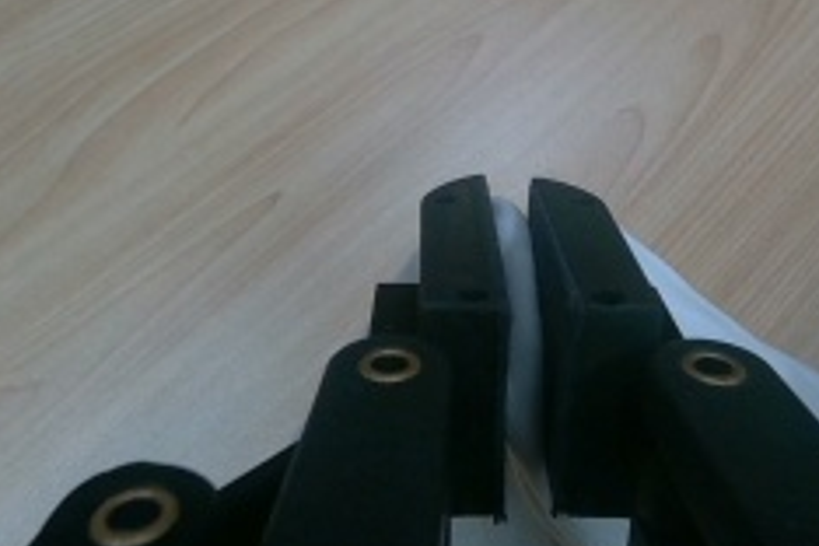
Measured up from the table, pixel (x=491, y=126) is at 0 cm.
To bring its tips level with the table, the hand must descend 12 cm.
